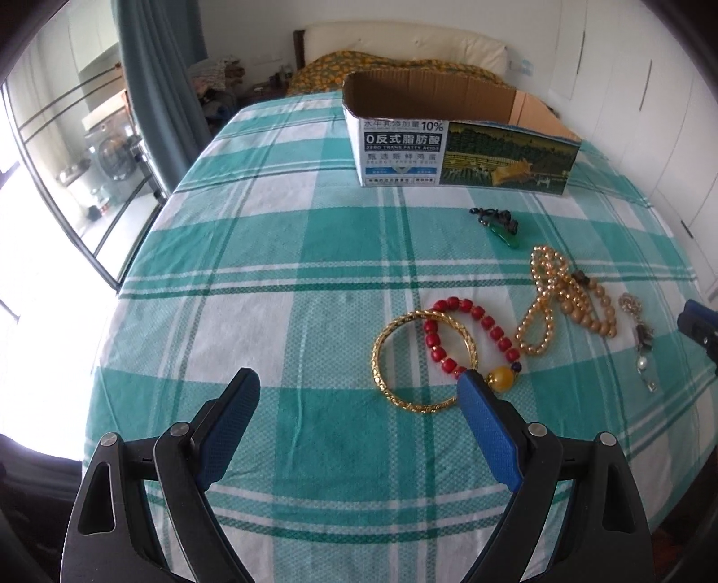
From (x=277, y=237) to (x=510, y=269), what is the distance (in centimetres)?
20.9

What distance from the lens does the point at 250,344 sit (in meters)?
0.183

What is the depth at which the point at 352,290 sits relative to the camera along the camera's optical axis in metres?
0.206

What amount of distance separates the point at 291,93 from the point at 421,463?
1.994 meters

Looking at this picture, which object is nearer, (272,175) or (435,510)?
(435,510)

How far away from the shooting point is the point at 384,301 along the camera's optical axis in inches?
7.87

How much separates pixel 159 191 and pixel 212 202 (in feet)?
5.583

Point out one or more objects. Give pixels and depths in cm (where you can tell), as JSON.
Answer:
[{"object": "box", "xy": [453, 135], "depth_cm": 22.5}, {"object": "red bead bracelet", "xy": [488, 323]}, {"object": "gold bangle", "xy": [424, 363]}]

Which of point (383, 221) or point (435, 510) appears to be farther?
point (383, 221)

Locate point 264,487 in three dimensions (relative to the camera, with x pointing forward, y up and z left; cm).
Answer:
(12.9, -11.2, 5.4)

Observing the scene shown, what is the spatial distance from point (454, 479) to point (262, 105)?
73.5 centimetres

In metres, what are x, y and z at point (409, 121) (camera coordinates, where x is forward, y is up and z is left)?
(0.215, 0.162, -0.048)

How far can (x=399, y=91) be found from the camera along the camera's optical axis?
33.7 cm

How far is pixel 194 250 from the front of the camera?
23.9cm

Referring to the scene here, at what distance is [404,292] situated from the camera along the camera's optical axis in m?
0.203

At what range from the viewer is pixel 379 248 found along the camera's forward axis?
230mm

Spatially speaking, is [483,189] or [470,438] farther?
[483,189]

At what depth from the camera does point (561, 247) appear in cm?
22.8
